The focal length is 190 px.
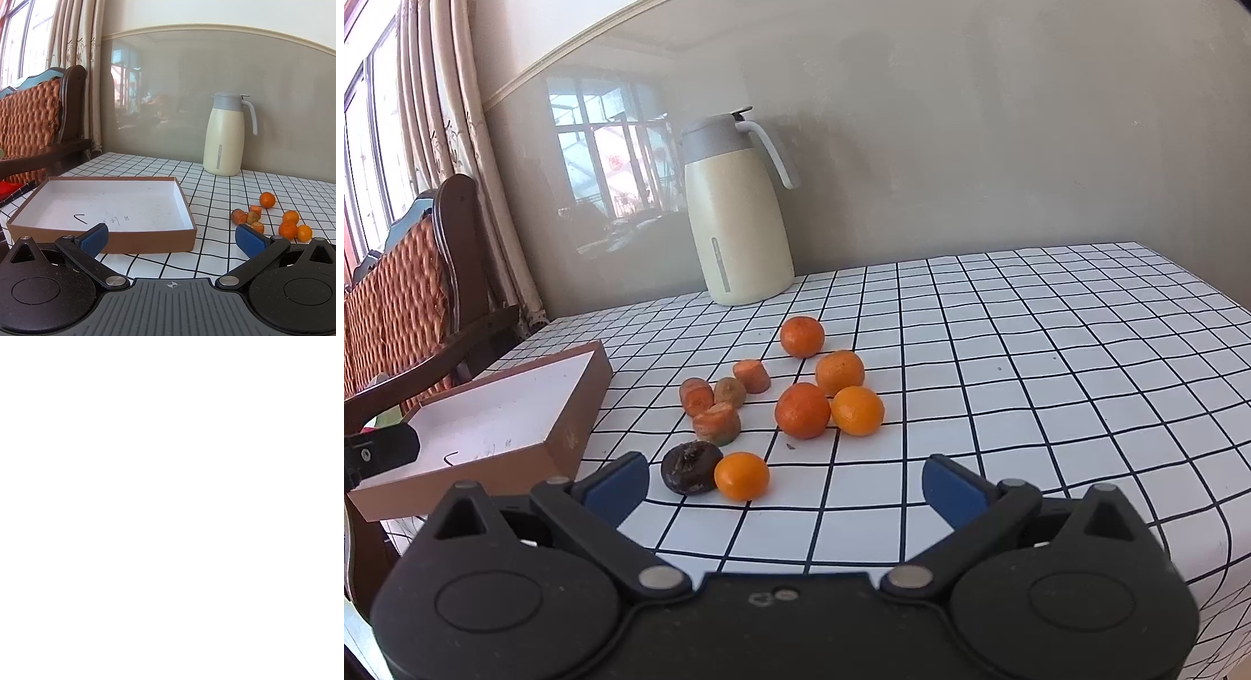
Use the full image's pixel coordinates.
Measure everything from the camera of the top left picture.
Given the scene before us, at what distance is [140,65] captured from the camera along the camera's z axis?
727 millimetres

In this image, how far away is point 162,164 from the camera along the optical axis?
0.707 m

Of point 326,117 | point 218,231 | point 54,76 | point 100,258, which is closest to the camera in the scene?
point 100,258

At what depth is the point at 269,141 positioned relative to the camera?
0.663 meters

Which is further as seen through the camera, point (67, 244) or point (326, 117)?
point (326, 117)

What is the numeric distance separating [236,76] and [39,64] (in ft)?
4.373

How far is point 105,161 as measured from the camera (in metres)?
0.720

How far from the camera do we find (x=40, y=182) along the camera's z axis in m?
0.698

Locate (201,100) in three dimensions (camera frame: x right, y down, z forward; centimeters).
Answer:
(12.5, -25.8, 70.2)

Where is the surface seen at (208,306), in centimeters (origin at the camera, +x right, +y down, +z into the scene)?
(1.2, 4.1, 4.6)

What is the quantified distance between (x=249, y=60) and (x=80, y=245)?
2.509ft

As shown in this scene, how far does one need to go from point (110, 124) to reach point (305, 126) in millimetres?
828

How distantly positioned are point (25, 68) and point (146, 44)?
114.9 centimetres

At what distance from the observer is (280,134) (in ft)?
2.104

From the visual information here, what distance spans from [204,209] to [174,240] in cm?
16.3

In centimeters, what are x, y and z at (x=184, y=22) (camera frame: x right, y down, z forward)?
(6.1, -59.7, 62.8)

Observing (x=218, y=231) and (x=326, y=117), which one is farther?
(x=326, y=117)

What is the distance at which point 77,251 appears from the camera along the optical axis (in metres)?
0.075

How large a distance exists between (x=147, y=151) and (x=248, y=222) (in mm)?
558

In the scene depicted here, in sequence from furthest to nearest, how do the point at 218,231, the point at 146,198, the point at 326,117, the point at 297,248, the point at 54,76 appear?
the point at 54,76, the point at 326,117, the point at 146,198, the point at 218,231, the point at 297,248

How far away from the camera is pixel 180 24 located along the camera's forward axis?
627 millimetres

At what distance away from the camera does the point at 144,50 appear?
702 millimetres
